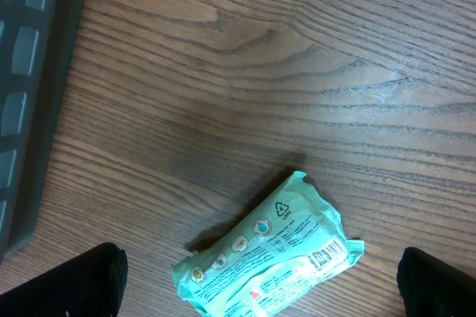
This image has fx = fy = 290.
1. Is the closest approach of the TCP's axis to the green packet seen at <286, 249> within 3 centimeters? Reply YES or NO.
NO.
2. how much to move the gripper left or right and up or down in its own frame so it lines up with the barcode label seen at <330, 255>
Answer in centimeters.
right by 5.0 / down by 7.4
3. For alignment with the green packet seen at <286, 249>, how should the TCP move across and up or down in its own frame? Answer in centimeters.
right by 1.9 / down by 6.8
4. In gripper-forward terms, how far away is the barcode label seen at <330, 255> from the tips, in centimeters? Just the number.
7.7
